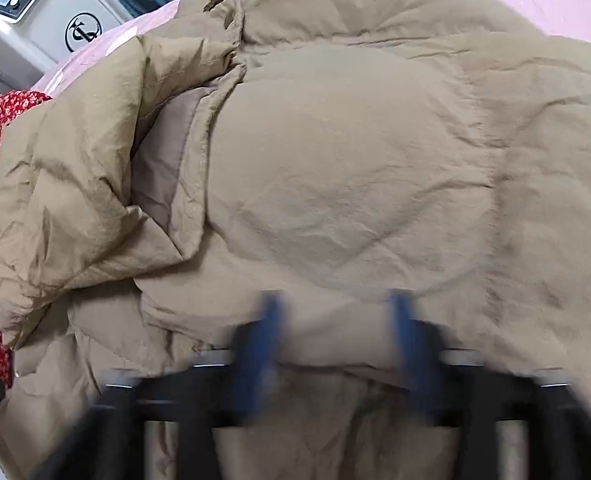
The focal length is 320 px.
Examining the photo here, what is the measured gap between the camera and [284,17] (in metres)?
0.191

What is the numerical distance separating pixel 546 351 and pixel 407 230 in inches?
3.17

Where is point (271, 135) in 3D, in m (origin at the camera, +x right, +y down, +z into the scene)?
(-0.009, -0.039, 0.115)

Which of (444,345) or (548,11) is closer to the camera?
(444,345)

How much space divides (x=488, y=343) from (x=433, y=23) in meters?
0.192

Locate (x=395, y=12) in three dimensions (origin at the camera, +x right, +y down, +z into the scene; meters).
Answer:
(0.064, -0.154, 0.166)

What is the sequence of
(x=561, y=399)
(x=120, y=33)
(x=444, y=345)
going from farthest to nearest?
(x=120, y=33), (x=444, y=345), (x=561, y=399)

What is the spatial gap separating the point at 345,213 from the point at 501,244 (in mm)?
65

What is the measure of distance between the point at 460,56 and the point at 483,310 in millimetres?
124

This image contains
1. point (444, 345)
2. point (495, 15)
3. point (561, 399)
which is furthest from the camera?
point (495, 15)

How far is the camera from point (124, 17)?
728mm

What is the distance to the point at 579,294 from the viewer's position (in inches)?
3.26

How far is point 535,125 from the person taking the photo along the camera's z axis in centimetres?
10.1

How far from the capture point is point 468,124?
0.375ft

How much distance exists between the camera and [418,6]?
0.159 metres

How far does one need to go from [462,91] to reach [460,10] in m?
0.095

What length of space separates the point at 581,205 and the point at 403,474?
0.150 m

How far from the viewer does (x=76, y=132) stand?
103 mm

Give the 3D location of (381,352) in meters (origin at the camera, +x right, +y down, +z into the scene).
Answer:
(0.035, 0.048, 0.123)

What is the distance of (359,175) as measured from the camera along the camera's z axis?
0.111 m

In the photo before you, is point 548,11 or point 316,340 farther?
point 548,11

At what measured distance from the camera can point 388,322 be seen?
0.118m

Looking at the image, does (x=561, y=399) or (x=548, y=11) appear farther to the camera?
(x=548, y=11)
